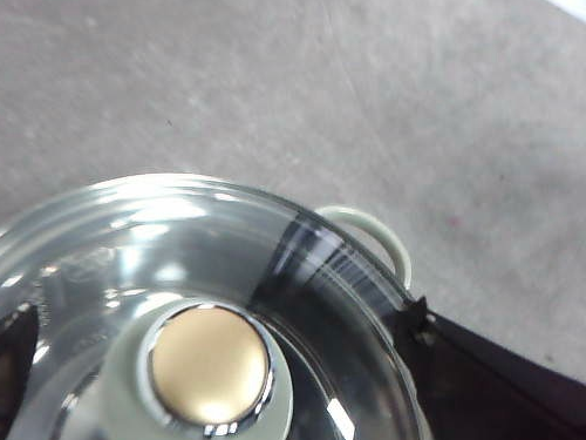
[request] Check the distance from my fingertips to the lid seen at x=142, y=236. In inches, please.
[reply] 6.9 in
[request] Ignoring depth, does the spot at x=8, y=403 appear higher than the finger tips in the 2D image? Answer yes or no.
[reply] no
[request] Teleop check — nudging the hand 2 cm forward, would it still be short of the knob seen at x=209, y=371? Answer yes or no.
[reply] yes
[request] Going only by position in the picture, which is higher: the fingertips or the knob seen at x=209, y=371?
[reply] the fingertips
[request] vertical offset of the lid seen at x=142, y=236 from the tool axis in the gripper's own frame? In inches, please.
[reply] 1.8 in down
